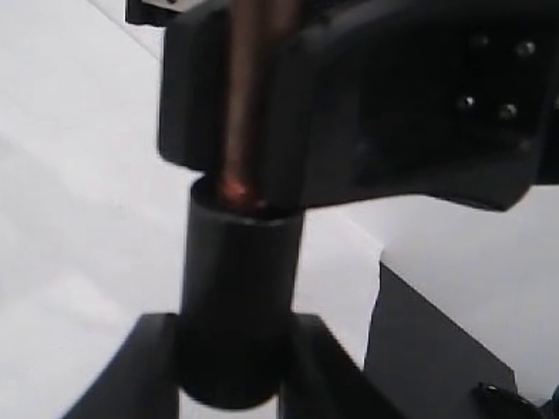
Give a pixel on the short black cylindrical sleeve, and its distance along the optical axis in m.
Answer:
(236, 304), 0.101 m

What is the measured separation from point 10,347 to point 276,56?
0.29 m

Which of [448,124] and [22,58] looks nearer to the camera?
[448,124]

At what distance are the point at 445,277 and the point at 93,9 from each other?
1.421 ft

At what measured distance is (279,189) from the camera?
0.10 m

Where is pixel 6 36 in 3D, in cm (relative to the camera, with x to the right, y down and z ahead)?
(-21.9, -13.9, 54.5)

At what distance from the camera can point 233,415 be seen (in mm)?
397

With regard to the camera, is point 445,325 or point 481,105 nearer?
point 481,105

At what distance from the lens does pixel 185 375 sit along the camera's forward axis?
10.8cm

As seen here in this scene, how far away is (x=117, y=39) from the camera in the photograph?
0.68 metres

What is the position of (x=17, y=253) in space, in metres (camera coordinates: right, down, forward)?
(-0.143, 0.024, 0.377)

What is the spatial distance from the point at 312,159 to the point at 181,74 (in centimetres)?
2.1

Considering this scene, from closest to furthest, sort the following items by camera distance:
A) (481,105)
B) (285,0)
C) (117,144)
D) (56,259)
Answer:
(285,0)
(481,105)
(56,259)
(117,144)

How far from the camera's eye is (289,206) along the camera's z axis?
99 millimetres

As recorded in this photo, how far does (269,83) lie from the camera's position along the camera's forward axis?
0.09 m

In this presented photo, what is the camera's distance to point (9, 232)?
15.18 inches

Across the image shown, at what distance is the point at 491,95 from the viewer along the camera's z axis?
0.11 meters

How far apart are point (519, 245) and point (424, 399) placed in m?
0.17
